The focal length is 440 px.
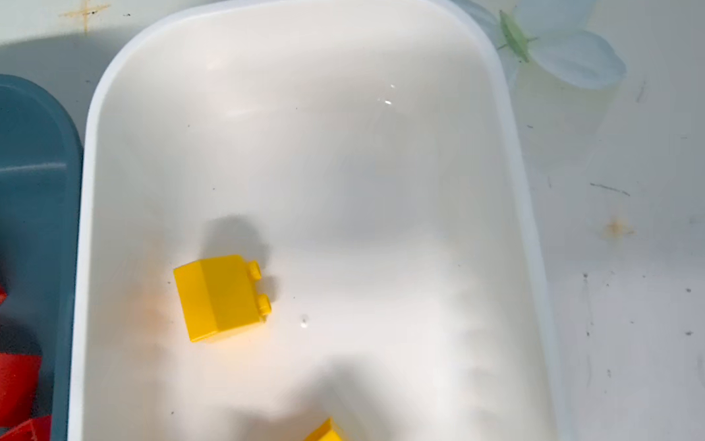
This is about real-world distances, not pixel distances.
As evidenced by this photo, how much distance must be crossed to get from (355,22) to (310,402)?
16.1 cm

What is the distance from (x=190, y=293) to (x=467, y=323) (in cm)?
12.3

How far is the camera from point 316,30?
0.20 metres

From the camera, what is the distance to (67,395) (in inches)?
5.58

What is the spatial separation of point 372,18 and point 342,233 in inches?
3.65

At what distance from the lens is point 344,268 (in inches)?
8.79

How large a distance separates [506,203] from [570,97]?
11.1cm

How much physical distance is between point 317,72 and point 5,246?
19.3 centimetres

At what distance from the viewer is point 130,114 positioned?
0.610 feet

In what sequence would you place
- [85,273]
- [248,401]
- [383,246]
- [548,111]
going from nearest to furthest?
[85,273], [248,401], [383,246], [548,111]

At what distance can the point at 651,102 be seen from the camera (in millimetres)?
258

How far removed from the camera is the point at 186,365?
20.5 cm

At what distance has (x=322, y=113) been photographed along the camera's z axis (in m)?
0.24

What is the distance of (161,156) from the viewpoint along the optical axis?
0.695ft

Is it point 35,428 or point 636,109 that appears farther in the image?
point 636,109

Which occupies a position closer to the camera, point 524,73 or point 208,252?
point 208,252

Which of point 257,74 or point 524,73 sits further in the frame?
point 524,73

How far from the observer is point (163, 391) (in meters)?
0.20

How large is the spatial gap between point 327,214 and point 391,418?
0.09 meters

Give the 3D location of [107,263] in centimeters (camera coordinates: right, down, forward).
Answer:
(-10.0, 1.7, 16.5)

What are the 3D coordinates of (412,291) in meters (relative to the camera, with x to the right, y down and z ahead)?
(0.026, 0.032, 0.223)

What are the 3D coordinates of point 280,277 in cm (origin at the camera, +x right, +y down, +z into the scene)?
(-3.7, 2.7, 22.0)

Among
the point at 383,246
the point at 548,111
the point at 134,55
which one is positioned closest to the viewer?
the point at 134,55
